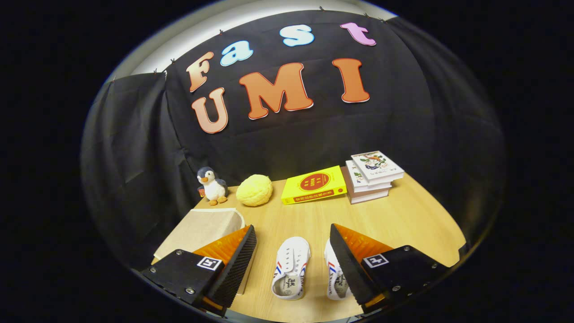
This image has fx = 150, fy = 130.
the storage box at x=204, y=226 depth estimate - 0.30 metres
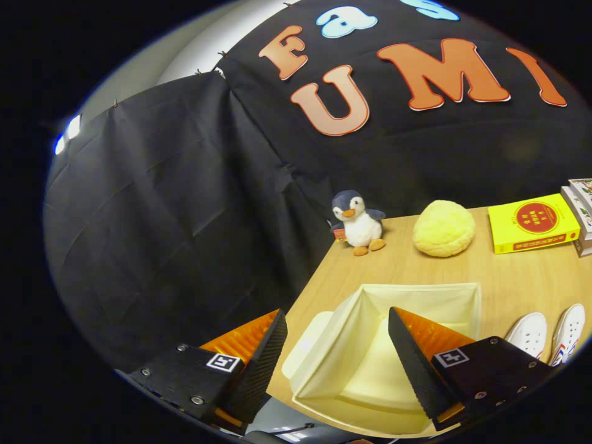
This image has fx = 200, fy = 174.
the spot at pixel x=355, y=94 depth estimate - 0.60 metres
